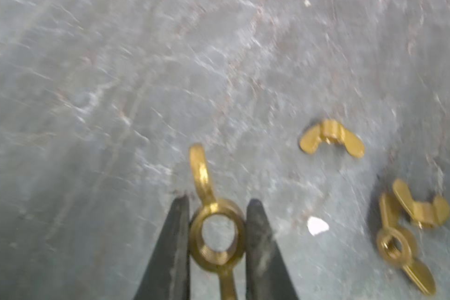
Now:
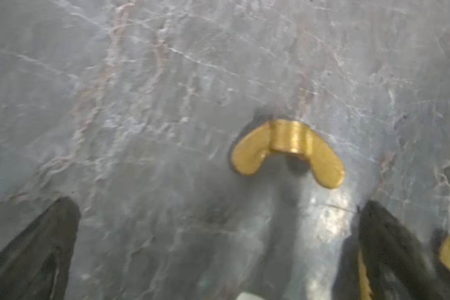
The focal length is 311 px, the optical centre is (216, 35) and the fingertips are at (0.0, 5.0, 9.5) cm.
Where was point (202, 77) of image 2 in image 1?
[278, 101]
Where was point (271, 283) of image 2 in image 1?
[328, 213]
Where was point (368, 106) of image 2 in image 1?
[379, 118]
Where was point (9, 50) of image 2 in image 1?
[179, 87]
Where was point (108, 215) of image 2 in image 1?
[235, 171]
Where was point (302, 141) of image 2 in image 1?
[338, 131]
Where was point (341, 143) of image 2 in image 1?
[364, 139]
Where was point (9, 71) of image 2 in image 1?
[180, 98]
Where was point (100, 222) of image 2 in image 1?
[232, 174]
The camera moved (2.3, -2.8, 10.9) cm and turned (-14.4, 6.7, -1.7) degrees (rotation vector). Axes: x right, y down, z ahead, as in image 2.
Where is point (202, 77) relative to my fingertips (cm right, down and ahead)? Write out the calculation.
In image 1: (278, 101)
Lens distortion: small, but non-square pixels can throw off triangulation
Depth ~ 12.4 cm
Right of the camera = (x - centre x) * depth / focal length = (202 - 216) * 12.4 / 311 = -0.6 cm
Down from the camera = (y - centre y) * depth / focal length = (77 - 35) * 12.4 / 311 = 1.7 cm
Offset = (right, down, depth) - fingertips = (-0.6, 1.7, 12.4) - (0.0, 5.0, 9.5) = (-0.6, -3.3, 2.9) cm
Between the fingers? no
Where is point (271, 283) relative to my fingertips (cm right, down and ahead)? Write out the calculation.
In image 1: (328, 213)
Lens distortion: small
With the camera's turn undone = (328, 213) rotated by (14.4, -6.7, 1.7) degrees = (276, 119)
Parallax in y = 119 - 283 = -164 px
Pixels from centre = 119 - 35 = 84 px
Depth = (focal length * move down - pixels from centre * move ahead) / parallax = (311 * (-2.8) - 84 * 10.9) / (-164) = (-870.8 - 915.6) / (-164) = -1786.4 / (-164) = 10.9 cm
Right of the camera ~ 1.9 cm
Down from the camera ~ 8.1 cm
Offset = (right, down, depth) - fingertips = (1.9, 8.1, 10.9) - (0.0, 5.0, 9.5) = (1.9, 3.1, 1.4) cm
Between the fingers? no
